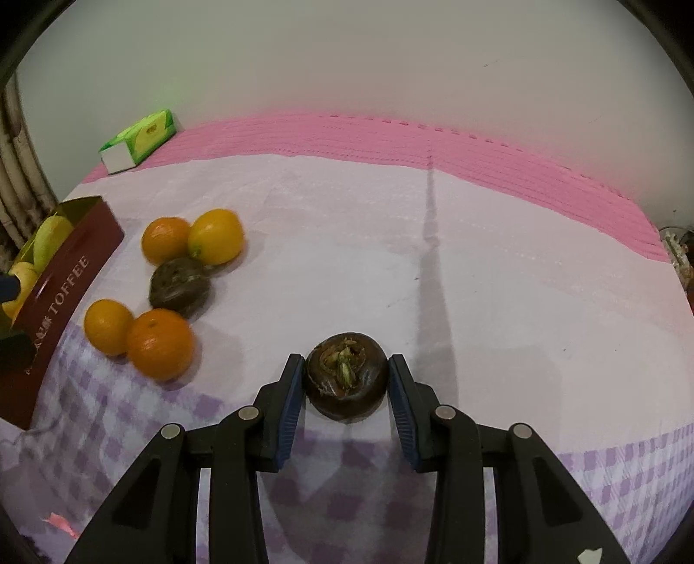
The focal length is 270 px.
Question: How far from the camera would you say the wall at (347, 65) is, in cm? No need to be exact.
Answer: about 27 centimetres

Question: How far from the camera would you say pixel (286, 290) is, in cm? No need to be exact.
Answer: about 15 centimetres

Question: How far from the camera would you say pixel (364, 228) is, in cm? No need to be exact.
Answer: about 19 centimetres

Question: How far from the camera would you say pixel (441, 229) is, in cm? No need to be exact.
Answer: about 18 centimetres

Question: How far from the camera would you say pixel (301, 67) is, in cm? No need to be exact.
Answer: about 28 centimetres

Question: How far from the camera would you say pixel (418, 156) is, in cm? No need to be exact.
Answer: about 26 centimetres

